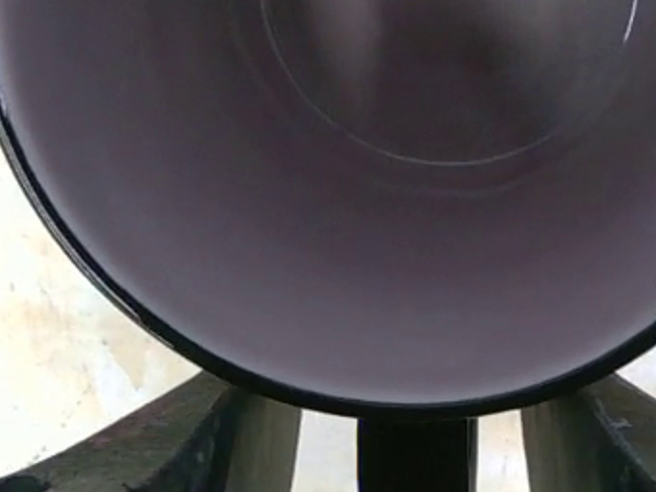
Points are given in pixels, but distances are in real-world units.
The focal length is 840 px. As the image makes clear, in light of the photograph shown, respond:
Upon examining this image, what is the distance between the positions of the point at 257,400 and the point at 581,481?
0.040 m

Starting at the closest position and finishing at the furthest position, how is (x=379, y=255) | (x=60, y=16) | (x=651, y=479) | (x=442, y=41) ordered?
(x=651, y=479) < (x=60, y=16) < (x=379, y=255) < (x=442, y=41)

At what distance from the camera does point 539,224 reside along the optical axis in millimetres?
119

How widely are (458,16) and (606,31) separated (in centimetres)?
2.7

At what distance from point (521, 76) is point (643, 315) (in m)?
0.071

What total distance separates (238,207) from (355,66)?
0.046 m

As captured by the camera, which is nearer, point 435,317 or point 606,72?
point 435,317

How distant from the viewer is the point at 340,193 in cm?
13.3

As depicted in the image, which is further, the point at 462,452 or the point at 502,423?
the point at 502,423

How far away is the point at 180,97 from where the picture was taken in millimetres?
118

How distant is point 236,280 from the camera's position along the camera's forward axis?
0.106 meters

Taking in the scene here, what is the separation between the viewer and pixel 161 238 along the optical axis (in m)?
0.104

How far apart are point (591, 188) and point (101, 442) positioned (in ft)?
0.238

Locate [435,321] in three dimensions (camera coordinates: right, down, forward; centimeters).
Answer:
(1.4, 0.9, 10.3)

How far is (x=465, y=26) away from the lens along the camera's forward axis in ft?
0.485

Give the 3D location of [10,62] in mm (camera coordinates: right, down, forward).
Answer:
(-34, -20, 93)

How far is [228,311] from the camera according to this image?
0.335ft

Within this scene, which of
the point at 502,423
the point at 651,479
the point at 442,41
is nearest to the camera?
the point at 651,479

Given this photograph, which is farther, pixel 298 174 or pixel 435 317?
pixel 298 174

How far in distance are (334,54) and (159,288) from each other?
0.215ft

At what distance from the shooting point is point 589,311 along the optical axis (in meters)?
0.094

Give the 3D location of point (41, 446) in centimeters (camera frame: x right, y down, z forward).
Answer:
(-7.5, 5.3, 23.6)

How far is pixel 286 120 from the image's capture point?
0.139 m
